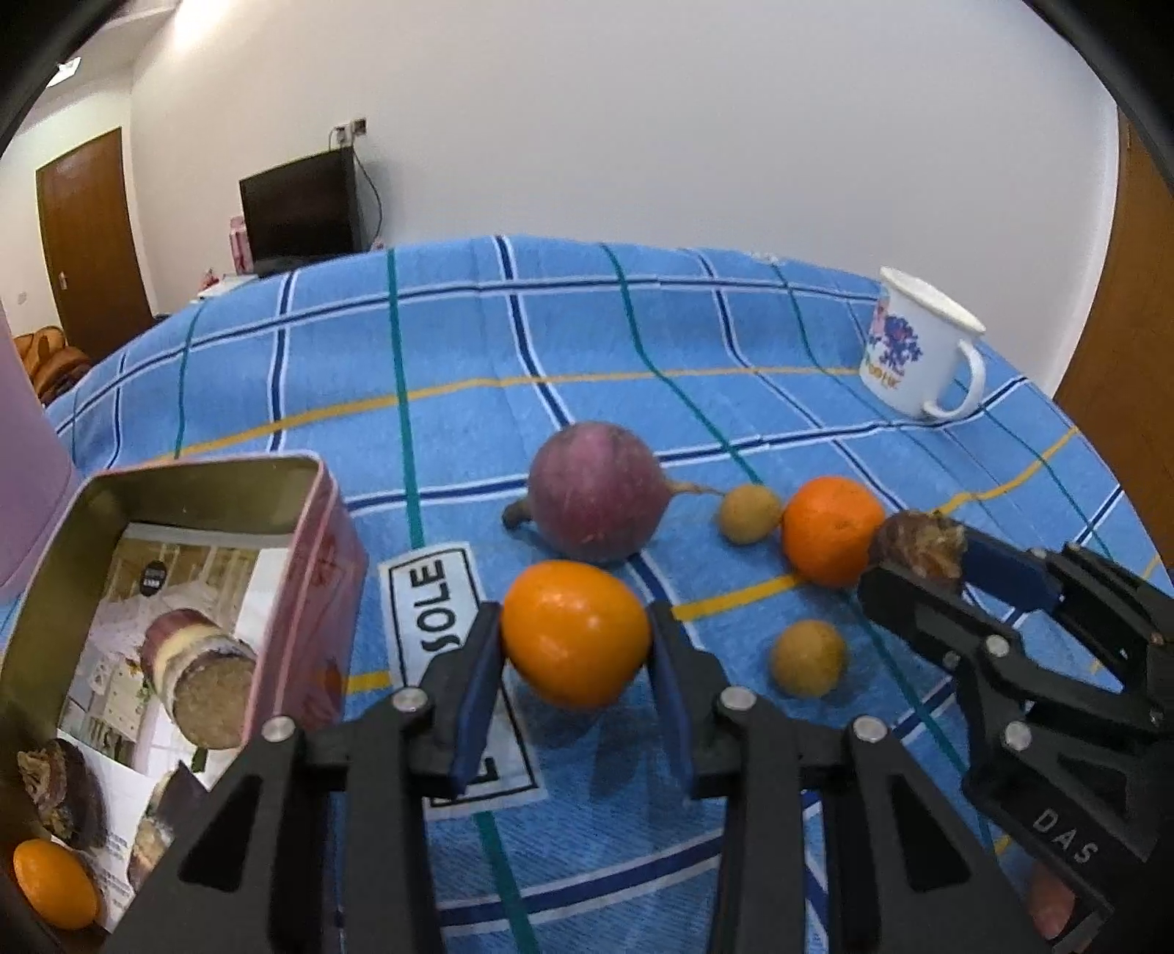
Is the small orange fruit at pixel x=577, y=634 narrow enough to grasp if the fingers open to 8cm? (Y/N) Y
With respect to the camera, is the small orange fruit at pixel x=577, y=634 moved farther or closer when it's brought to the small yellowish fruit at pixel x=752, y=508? Farther
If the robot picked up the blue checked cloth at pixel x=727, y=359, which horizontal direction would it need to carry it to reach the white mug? Right
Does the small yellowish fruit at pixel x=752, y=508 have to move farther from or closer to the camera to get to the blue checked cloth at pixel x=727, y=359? Farther
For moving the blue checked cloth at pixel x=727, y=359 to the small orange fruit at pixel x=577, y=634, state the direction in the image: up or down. Down
